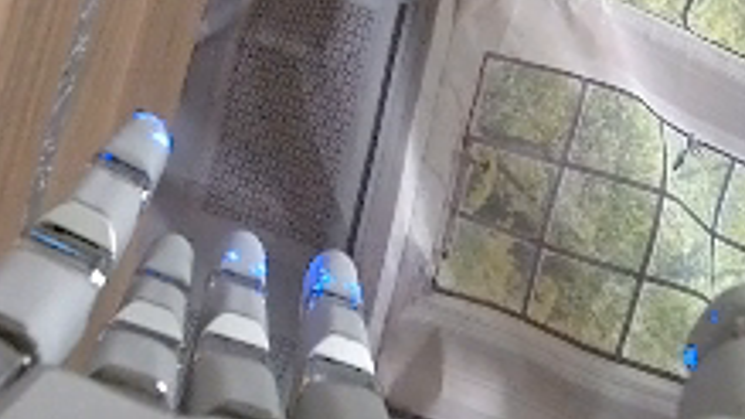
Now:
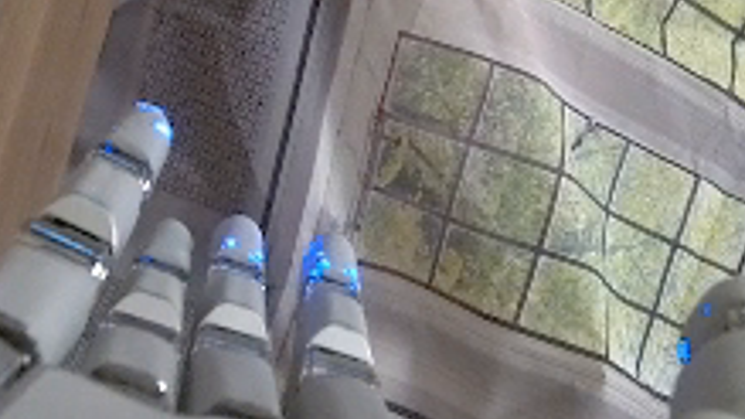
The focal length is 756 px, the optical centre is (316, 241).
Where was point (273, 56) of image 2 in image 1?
[355, 83]
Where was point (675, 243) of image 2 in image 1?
out of view
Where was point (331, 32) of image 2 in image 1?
[414, 56]
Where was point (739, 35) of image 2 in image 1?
out of view
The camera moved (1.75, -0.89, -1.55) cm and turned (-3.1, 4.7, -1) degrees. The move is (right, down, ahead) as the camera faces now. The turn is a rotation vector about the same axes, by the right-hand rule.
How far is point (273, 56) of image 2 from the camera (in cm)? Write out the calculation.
In image 1: (355, 83)
Lens distortion: small, but non-square pixels can throw off triangulation
Depth ≈ 55.9 cm
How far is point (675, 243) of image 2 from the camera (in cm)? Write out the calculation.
In image 1: out of view, so can't triangulate
Depth ≈ 60.7 cm
